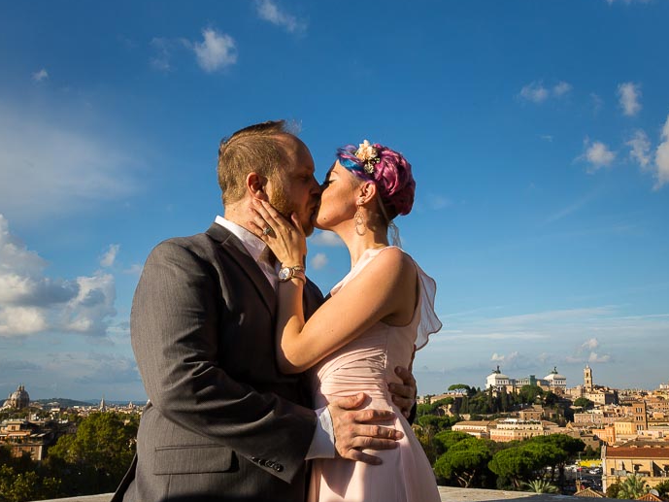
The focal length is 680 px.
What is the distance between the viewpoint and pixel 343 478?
5.40 feet

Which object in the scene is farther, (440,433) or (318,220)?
(440,433)

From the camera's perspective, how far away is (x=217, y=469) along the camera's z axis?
1.51 metres

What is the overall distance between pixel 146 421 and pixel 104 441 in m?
37.9

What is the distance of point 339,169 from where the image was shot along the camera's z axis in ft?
6.83

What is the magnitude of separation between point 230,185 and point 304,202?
0.21 m

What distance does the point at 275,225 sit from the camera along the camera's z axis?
1.81 metres

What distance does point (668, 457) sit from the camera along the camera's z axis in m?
62.0

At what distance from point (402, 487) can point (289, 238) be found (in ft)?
2.29

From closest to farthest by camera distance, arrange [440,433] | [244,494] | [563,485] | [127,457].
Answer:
[244,494] < [127,457] < [563,485] < [440,433]

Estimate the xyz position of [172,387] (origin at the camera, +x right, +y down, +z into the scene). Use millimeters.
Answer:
(-350, 296, 1458)

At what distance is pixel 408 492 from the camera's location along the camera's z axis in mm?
1668

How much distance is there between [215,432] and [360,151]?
1000 mm

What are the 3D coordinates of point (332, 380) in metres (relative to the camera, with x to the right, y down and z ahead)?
(-0.01, 0.33, 1.74)

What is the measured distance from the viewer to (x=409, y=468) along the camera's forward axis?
66.3 inches

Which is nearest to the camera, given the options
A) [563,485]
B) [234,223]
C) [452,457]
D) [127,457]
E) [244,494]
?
[244,494]

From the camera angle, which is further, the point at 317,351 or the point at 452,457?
the point at 452,457

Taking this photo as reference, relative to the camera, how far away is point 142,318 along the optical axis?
5.13ft

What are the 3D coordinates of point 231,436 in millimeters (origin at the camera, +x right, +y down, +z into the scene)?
(-226, 407, 1478)

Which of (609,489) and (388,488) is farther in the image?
(609,489)

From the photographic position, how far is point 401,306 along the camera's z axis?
70.4 inches

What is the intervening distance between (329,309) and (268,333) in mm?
163

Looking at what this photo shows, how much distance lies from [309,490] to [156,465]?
0.39 meters
